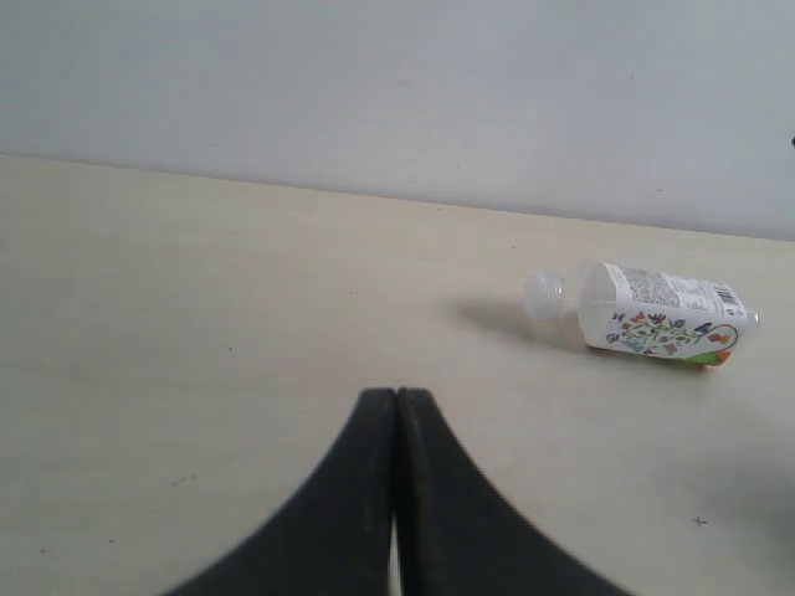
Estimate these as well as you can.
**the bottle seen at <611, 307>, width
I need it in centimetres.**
Close to 6.8 cm.

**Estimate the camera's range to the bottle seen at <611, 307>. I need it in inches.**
18.9 in from the camera.

